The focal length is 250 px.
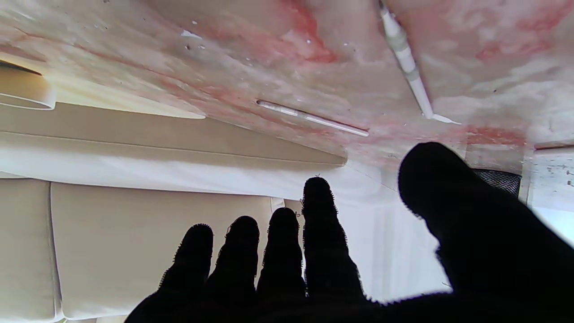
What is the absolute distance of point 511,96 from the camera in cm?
17.0

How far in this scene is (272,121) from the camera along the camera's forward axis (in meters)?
0.42

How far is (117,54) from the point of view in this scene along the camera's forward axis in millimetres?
269

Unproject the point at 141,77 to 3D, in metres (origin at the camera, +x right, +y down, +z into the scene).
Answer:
(-0.186, -0.113, 0.332)

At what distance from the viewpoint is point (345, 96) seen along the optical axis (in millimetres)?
240

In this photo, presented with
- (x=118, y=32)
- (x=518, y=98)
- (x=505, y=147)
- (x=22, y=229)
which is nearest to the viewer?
(x=518, y=98)

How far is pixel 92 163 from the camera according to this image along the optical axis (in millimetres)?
407

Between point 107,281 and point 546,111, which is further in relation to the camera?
point 107,281

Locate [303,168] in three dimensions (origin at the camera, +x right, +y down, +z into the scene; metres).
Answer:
(0.060, 0.020, 0.586)

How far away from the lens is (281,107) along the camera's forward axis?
31.6cm

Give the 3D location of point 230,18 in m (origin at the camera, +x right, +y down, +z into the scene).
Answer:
(-0.031, -0.092, 0.157)

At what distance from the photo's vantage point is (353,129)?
33.6 centimetres

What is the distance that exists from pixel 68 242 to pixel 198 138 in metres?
0.27

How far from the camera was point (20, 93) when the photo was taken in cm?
38.9

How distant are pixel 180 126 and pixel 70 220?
0.761 ft

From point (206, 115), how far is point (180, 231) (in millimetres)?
228

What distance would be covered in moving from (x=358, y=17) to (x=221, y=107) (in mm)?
308

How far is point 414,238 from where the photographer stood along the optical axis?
0.78 metres

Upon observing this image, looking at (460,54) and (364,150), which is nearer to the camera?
(460,54)

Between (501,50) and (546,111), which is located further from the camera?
(546,111)

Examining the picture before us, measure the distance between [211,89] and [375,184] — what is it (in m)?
0.55

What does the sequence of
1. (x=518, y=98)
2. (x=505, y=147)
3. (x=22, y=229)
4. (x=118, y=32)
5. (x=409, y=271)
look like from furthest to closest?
1. (x=409, y=271)
2. (x=22, y=229)
3. (x=505, y=147)
4. (x=118, y=32)
5. (x=518, y=98)

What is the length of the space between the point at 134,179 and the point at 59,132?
0.14 m
